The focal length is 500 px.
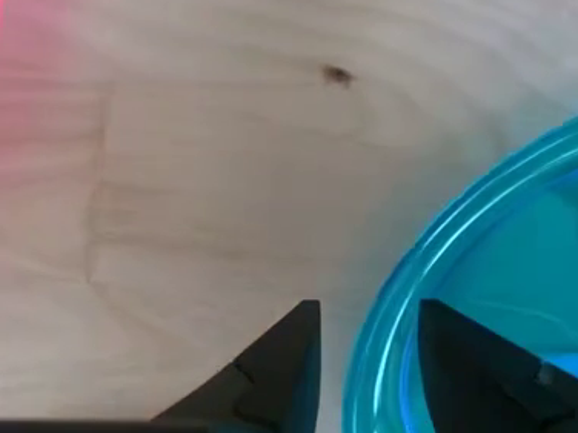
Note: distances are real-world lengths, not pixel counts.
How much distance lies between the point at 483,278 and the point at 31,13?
113mm

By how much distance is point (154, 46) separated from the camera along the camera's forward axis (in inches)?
4.00

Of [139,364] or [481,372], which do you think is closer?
[481,372]

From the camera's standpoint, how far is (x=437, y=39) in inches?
3.99

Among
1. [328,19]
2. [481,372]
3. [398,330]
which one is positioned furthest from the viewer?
[398,330]

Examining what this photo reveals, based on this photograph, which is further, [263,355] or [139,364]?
[139,364]

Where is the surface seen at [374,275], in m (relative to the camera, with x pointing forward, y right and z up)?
(0.119, 0.021, -0.014)

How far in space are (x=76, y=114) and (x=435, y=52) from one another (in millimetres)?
76

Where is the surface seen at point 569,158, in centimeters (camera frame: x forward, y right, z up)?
(10.7, 6.2, 1.3)

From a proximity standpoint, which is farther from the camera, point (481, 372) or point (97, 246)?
point (97, 246)

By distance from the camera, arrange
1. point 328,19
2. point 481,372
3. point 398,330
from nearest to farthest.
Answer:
point 481,372 < point 328,19 < point 398,330

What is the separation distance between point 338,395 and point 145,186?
0.074m

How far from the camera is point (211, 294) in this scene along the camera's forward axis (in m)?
0.120

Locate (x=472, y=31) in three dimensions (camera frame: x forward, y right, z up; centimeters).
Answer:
(10.1, 3.8, 3.8)

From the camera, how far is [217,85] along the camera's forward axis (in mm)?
104

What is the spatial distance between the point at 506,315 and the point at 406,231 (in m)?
0.035

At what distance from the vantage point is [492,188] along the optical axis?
0.359ft

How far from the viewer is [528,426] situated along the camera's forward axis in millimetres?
58

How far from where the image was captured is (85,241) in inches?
4.56

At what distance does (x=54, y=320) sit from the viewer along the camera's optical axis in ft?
0.402

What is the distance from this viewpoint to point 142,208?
0.371 feet

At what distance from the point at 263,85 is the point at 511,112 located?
0.178 ft

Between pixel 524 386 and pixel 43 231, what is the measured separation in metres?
0.102
